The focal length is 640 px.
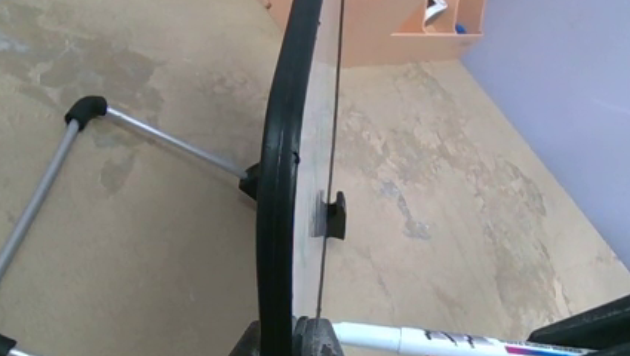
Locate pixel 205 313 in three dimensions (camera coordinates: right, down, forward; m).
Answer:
(-0.054, 0.068, 0.314)

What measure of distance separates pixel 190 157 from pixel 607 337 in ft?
0.81

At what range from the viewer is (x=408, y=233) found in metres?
0.48

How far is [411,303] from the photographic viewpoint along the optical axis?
431mm

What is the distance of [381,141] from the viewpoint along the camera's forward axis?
1.777ft

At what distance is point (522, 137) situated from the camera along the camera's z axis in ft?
2.71

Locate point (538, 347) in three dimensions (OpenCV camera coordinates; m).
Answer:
(0.077, 0.059, 0.214)

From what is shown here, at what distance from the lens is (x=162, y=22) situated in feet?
1.43

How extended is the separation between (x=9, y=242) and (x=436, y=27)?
542 mm

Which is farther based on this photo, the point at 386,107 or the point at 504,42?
the point at 504,42

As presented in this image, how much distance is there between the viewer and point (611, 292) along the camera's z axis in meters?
0.68

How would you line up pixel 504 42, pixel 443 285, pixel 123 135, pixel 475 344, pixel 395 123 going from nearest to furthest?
pixel 475 344
pixel 123 135
pixel 443 285
pixel 395 123
pixel 504 42

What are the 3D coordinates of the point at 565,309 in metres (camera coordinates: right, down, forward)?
(0.235, 0.123, 0.583)

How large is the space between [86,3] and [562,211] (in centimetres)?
55.6

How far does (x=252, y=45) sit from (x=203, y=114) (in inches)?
4.44

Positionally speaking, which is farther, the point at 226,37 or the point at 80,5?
the point at 226,37

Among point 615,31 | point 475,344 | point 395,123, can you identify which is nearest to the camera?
point 475,344

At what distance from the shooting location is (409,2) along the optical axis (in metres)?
0.54

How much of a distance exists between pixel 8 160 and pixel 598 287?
1.930ft

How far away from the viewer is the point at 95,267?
0.950 ft

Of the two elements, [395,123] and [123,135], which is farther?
[395,123]

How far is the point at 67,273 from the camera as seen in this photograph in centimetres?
27.9

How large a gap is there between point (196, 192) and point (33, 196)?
9.3cm
